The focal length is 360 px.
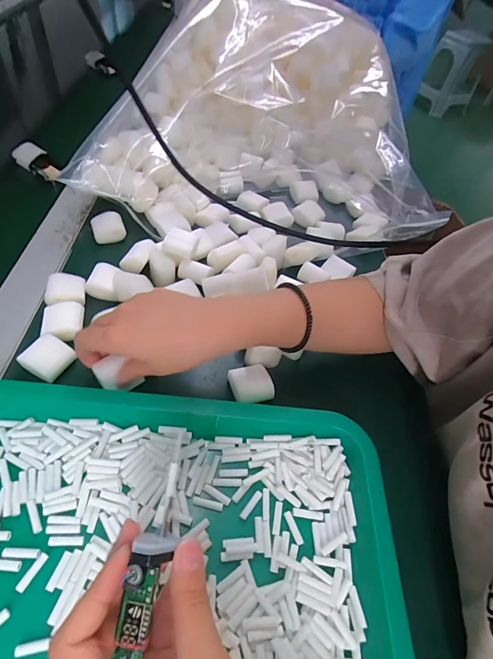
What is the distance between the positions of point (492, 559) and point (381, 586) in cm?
6.9

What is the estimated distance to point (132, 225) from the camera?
16.72 inches

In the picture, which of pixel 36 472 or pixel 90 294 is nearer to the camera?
pixel 36 472

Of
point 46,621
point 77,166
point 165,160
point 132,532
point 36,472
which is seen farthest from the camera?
point 165,160

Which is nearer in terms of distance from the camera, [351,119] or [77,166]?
[77,166]

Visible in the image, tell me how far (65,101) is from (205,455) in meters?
1.49

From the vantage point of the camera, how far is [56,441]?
0.27 m

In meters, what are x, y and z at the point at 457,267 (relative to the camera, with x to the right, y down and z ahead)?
(0.153, -0.045, 0.267)

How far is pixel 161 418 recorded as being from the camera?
28.2 cm

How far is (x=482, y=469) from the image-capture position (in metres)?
0.23

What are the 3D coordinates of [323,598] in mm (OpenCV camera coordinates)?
(50, 177, 235)

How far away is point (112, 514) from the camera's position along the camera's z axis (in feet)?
0.81

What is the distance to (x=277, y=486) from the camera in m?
0.28

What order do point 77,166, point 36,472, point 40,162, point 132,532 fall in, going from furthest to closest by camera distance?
point 40,162 > point 77,166 > point 36,472 > point 132,532

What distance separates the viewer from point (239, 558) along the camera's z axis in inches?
9.63

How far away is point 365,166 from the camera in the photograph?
58.5 centimetres

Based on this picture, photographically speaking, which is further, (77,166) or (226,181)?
(226,181)

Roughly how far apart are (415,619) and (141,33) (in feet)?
4.20

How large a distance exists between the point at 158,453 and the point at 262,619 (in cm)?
12.7

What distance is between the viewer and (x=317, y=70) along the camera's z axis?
0.54 meters

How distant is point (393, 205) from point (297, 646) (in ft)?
1.45

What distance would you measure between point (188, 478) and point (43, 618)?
0.12 metres

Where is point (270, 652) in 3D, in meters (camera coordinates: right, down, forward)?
(0.014, 0.195, 0.214)
